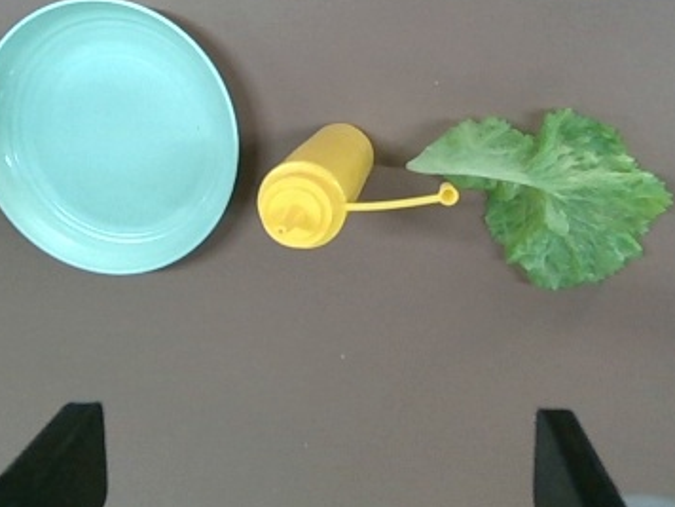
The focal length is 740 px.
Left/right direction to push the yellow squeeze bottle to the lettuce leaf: right.
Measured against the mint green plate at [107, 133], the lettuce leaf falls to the right in the image.
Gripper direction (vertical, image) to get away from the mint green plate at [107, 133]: down.
